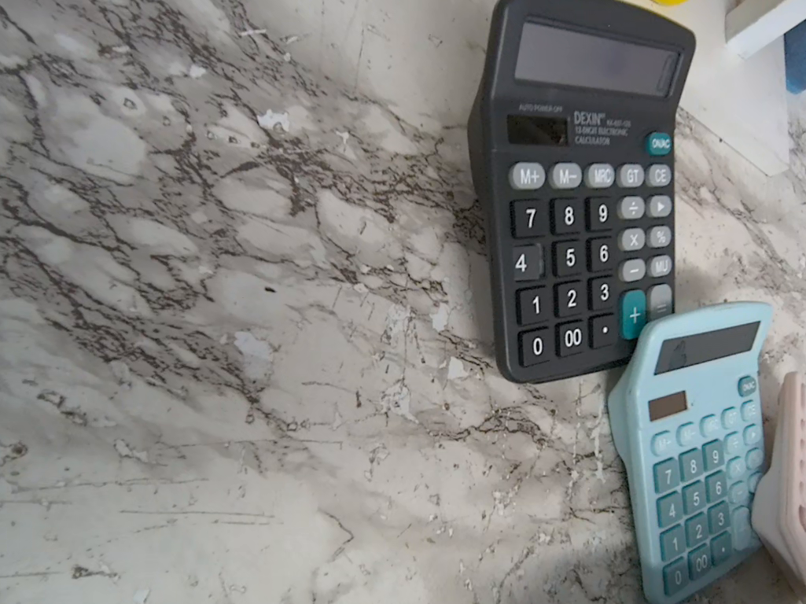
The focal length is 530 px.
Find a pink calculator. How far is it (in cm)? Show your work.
Pixel: (798, 499)
Edge pixels: (793, 372), (801, 595)
Span in the image = sqrt((801 - 793)^2 + (595 - 372)^2) = 223 px
True span ≈ 12.8 cm
Depth = focal length * true span / span in the image = 530 * 12.8 / 223 = 30.4 cm
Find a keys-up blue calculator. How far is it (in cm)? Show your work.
Pixel: (682, 405)
Edge pixels: (678, 602), (692, 311)
Span in the image = sqrt((692 - 678)^2 + (602 - 311)^2) = 291 px
True span ≈ 14.5 cm
Depth = focal length * true span / span in the image = 530 * 14.5 / 291 = 26.4 cm
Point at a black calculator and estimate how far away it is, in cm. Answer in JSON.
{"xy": [588, 60], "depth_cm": 22.4}
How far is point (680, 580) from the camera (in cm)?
28.0
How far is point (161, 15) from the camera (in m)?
0.20
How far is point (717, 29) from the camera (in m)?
0.39
